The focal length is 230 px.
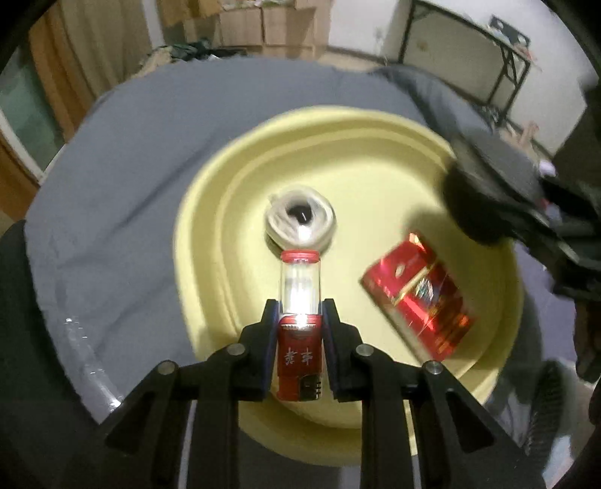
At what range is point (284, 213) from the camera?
0.15 metres

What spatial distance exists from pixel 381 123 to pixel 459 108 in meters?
0.15

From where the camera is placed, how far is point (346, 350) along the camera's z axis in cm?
8.0

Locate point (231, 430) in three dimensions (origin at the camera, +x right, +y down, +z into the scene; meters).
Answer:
(-0.017, 0.048, 0.044)

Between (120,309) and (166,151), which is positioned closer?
(120,309)

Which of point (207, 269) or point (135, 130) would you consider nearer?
point (207, 269)

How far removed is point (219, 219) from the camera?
154mm

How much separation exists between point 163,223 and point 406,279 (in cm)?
18.5

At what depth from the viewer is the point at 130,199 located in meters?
0.17

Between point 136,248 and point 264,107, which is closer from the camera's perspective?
point 136,248

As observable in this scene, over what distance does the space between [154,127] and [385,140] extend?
0.868ft

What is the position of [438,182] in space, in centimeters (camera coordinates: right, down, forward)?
(12.7, -5.8, 17.7)

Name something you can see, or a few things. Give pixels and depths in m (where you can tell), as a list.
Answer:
- small bottle [299,323]: 0.104 m
- disc [492,192]
- shiny red box [417,296]: 0.130 m
- grey-blue cloth [142,158]: 0.198 m
- yellow basin [210,210]: 0.149 m

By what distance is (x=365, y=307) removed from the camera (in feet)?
0.48

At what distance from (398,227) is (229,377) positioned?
6.35 inches

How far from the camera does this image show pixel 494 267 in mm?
139

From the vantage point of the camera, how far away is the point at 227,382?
6.0 cm

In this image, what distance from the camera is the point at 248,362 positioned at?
0.242ft
